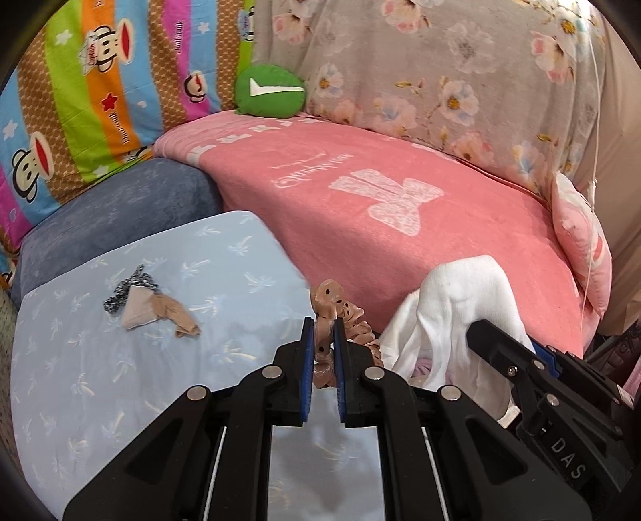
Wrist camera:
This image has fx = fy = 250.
How far apart, point to point, are the spot at (378, 302) and the spot at (267, 266)? (in cm) Say it as you would aloud.
twenty-three centimetres
How far is the spot at (306, 453) located from the spot at (325, 95)? (in cm) Say it as you would aloud.
one hundred twenty-three centimetres
I want to know how far the spot at (378, 302) is from the camera. (in cm) Say it as you would aloud.
forty-seven centimetres
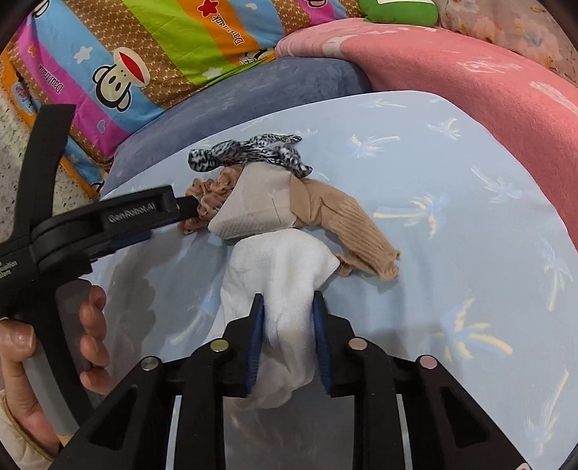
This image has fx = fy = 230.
How far apart, point to point, are the spot at (427, 125) and the spot at (181, 327)? (in cm) Say it as you would aloud.
twenty-nine centimetres
How far is the spot at (406, 61) located from the spot at (303, 404)? (in cm) Say it as you would aloud.
fifty centimetres
I want to know how far the spot at (181, 327) is from the camera. (in cm) Say it as you would aloud.
fourteen centimetres
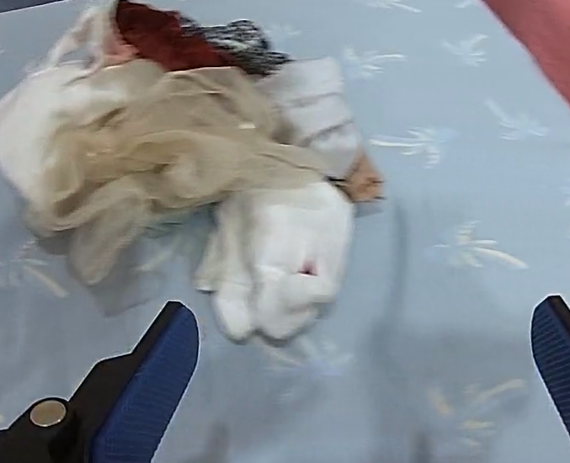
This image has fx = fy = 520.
How far apart, point to point, are the spot at (169, 455) and the spot at (158, 424)? (in cm) Say it as you would aloud.
fourteen centimetres
How far is the spot at (80, 190) located from the spot at (448, 328)? (in cm) Say it as you would aloud.
nineteen centimetres
I want to know how far the spot at (441, 230) is from the camera. (in cm) Say it as you would aloud.
twenty-nine centimetres
